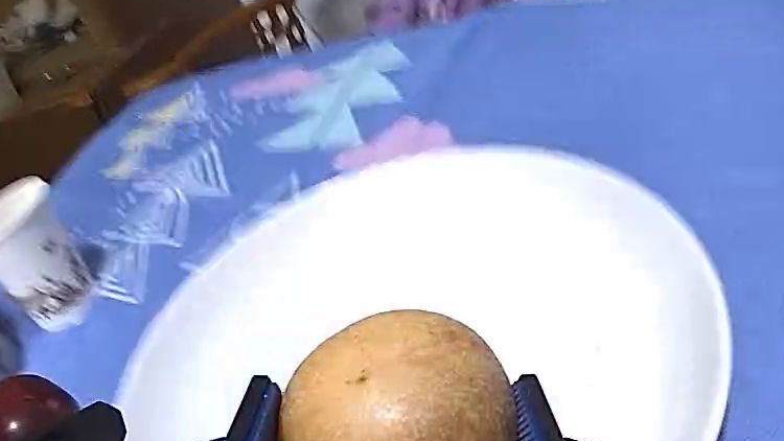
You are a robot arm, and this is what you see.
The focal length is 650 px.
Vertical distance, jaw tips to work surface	11.2 cm
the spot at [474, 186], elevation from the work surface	2.3 cm
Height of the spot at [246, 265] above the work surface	2.5 cm
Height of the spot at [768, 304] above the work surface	0.0 cm
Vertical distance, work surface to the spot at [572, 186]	2.8 cm
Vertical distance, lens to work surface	22.0 cm
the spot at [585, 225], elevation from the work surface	2.0 cm
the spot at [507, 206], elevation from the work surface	1.7 cm
